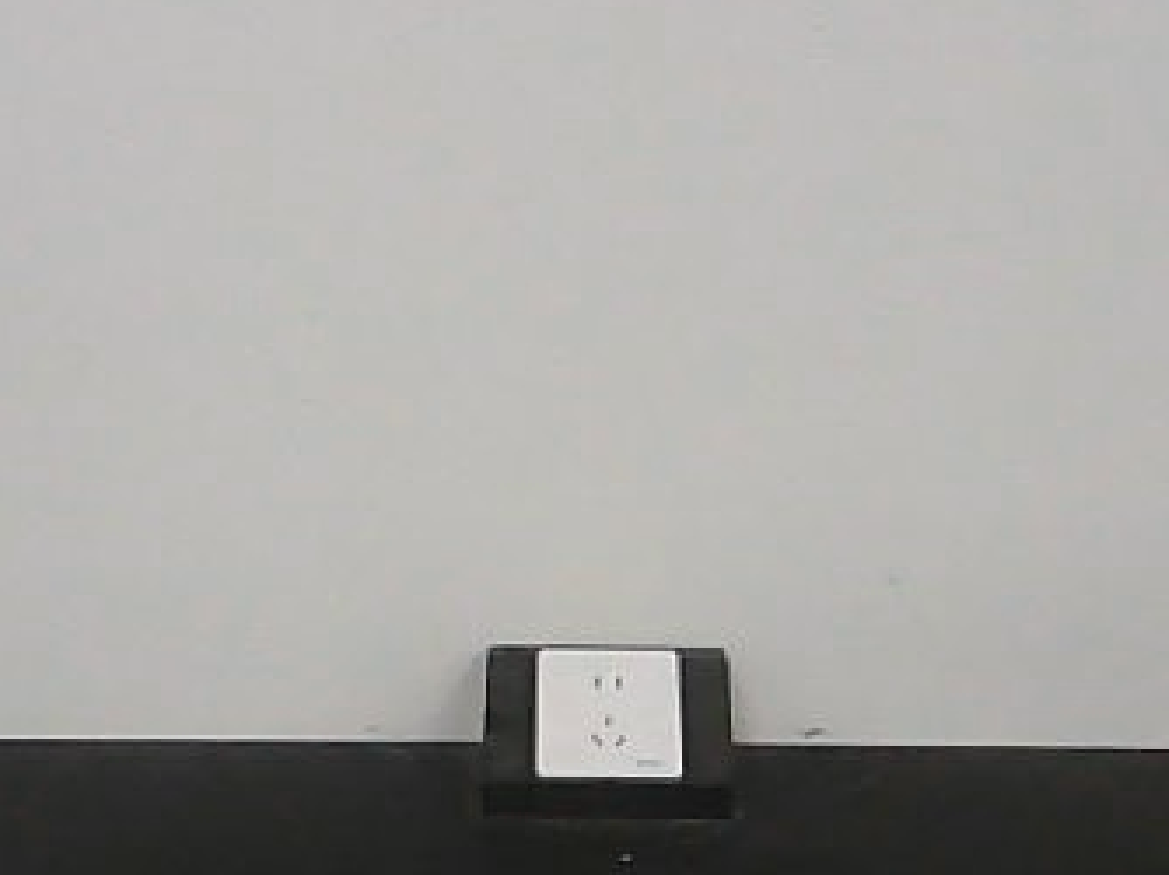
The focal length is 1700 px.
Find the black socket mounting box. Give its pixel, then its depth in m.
(708, 789), 0.990 m
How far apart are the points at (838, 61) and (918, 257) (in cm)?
11.6
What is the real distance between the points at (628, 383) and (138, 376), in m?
0.283
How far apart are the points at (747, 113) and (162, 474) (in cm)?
39.4
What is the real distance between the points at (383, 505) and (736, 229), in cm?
26.2
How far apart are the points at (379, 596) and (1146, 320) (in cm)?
47.8
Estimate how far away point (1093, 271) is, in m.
0.959
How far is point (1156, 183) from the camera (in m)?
0.943
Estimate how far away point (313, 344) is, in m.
0.976
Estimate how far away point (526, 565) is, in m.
1.040
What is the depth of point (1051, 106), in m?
0.924
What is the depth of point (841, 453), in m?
0.998
